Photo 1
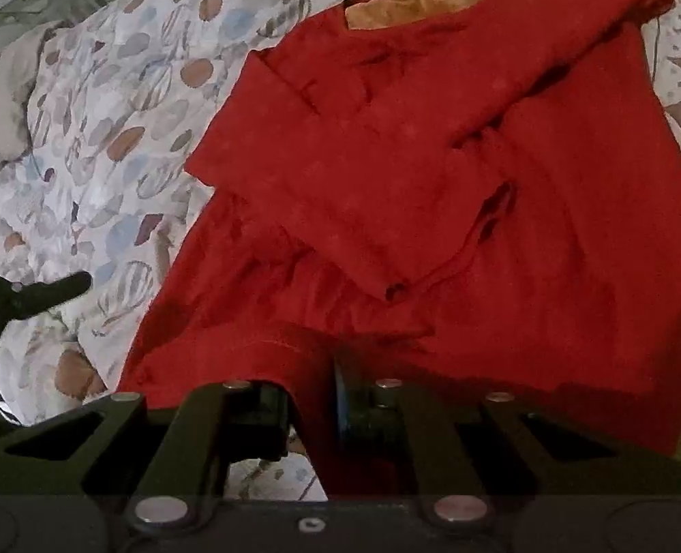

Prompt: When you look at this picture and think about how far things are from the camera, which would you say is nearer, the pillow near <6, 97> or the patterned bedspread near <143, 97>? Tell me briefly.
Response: Closer: the patterned bedspread

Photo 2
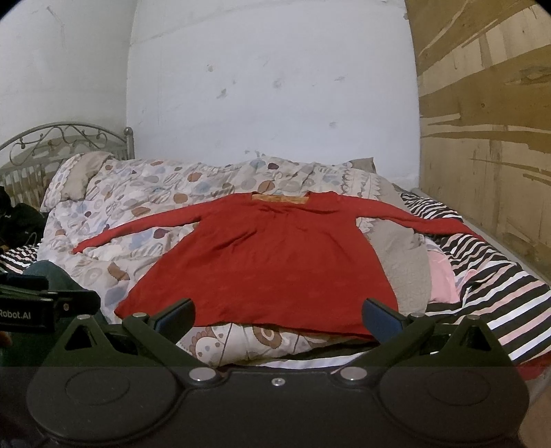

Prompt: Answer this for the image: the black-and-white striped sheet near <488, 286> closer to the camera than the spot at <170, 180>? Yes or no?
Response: yes

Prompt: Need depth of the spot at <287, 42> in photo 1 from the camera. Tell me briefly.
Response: Approximately 51.1 centimeters.

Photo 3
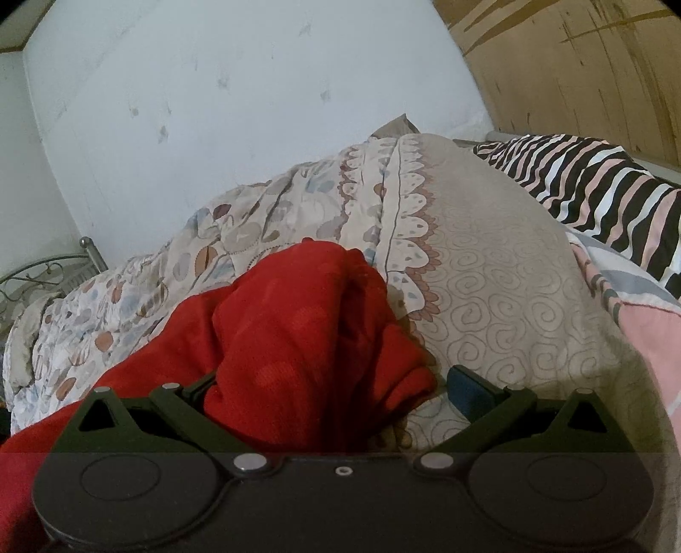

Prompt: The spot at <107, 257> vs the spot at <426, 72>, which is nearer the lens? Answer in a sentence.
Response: It looks like the spot at <426, 72> is nearer.

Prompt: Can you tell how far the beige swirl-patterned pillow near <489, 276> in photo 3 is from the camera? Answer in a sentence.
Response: The camera is 18.0 centimeters from the beige swirl-patterned pillow near <489, 276> in photo 3.

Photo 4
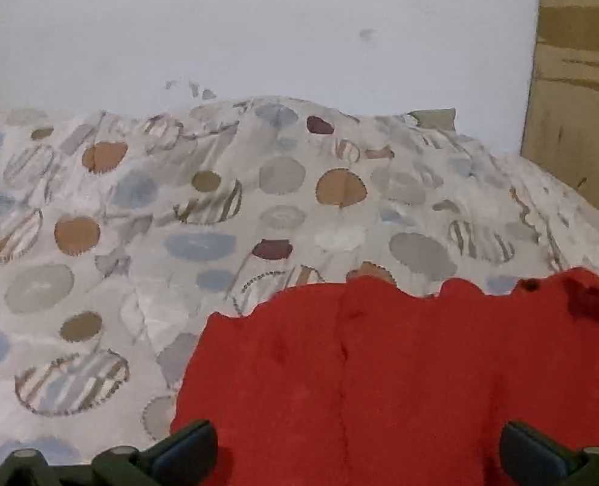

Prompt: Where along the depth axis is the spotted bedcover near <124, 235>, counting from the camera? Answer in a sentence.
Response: It's 42.8 centimeters away.

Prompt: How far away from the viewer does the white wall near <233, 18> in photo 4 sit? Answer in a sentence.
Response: It's 124.0 centimeters away.

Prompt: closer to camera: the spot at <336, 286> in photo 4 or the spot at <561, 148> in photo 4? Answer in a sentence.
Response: That's the spot at <336, 286> in photo 4.

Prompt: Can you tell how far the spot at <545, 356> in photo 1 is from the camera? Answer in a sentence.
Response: The camera is 18.5 centimeters from the spot at <545, 356> in photo 1.

